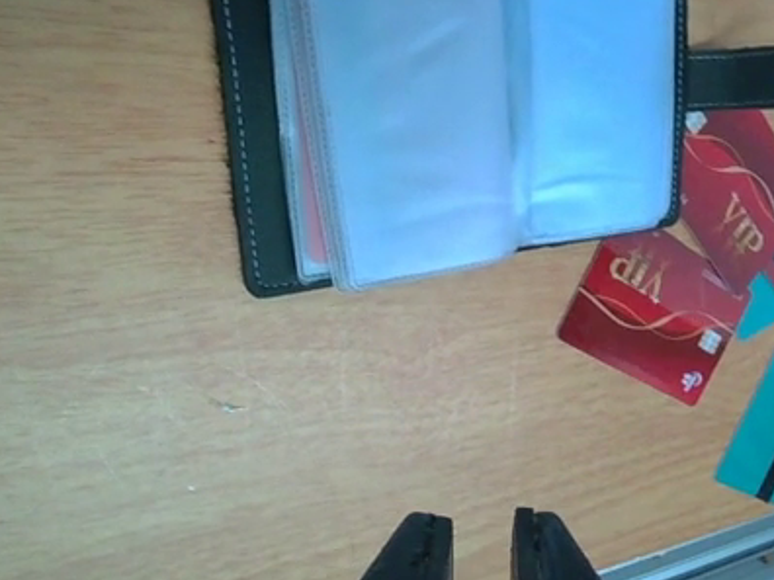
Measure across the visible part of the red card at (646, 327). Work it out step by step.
Real size ≈ 5.2 cm
Edges: (625, 371), (686, 248)
Size in pixels = √((686 - 625)² + (371 - 248)²) = 137 px
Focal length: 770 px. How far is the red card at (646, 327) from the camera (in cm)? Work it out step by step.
Depth = focal length · real size / size in pixels = 770 · 5.2 / 137 = 29.2 cm
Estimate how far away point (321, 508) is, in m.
0.241
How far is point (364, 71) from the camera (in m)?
0.202
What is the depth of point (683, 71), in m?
0.264
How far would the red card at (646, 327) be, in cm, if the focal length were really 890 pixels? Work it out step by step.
Depth = focal length · real size / size in pixels = 890 · 5.2 / 137 = 33.8 cm
